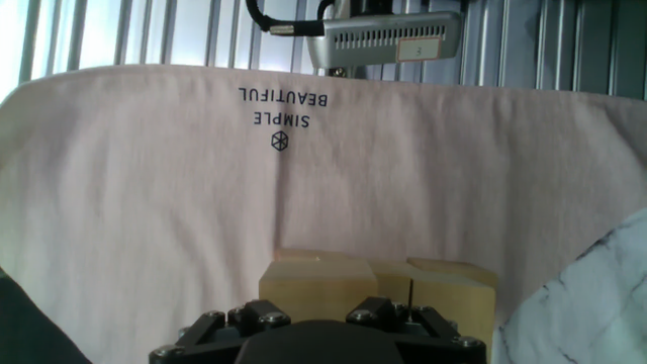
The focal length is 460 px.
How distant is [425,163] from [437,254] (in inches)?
3.44

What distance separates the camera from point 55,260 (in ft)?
1.345

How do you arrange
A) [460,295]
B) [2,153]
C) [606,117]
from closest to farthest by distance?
[460,295] → [2,153] → [606,117]

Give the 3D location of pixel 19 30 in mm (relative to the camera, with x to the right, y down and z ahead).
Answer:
(-283, -135, 421)

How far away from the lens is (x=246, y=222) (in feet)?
1.389

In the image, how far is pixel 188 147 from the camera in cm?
42.3

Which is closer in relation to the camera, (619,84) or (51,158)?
(51,158)

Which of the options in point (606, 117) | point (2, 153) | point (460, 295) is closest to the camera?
point (460, 295)

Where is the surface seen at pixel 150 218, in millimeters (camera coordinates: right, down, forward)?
(-161, 37, 418)

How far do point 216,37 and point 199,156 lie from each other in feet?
0.376

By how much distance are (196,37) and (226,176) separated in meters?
0.135

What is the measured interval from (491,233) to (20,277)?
43.3cm

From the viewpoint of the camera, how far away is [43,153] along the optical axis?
0.412 metres

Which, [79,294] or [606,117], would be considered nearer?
[79,294]

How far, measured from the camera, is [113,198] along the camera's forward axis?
416mm

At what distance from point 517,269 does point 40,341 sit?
44.1cm

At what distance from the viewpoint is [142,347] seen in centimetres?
41.1

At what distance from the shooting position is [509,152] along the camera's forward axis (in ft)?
1.463

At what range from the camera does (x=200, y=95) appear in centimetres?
42.4

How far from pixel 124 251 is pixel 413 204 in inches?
10.63

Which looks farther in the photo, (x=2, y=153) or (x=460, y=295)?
(x=2, y=153)

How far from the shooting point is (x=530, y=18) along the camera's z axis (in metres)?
0.461

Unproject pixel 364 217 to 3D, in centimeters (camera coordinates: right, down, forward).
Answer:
(3.6, 3.8, 43.3)
